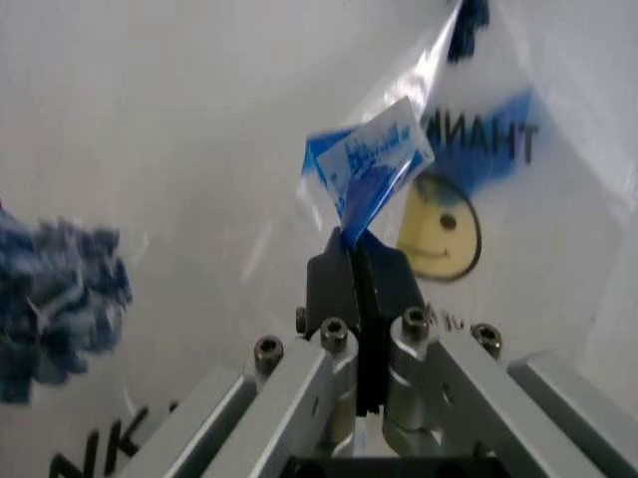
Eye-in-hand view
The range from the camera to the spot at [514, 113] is 28.0cm.
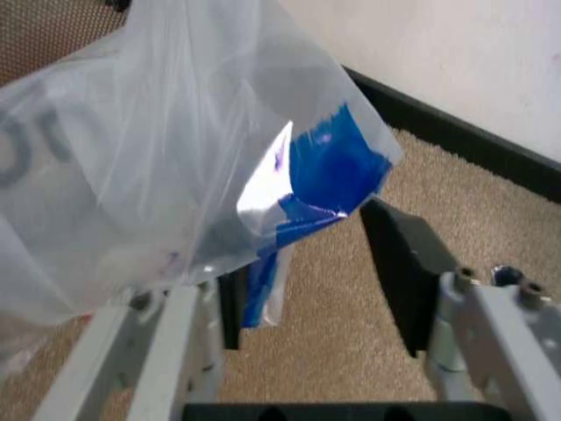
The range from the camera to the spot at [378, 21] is 36.0cm.
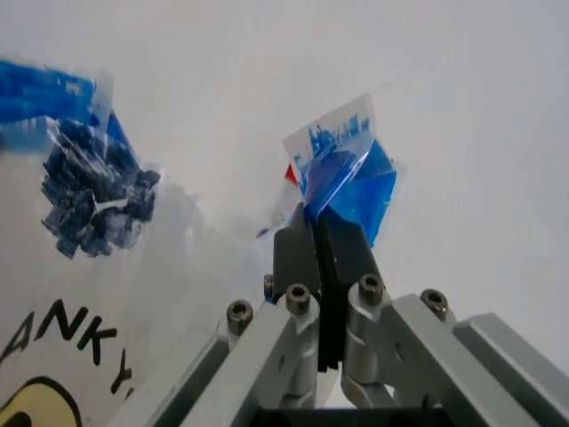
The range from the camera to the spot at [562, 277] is 32.2cm.
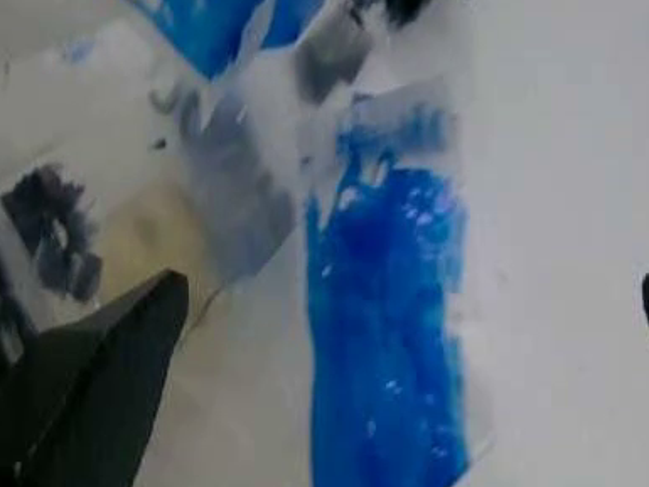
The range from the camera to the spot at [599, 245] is 28.3cm.
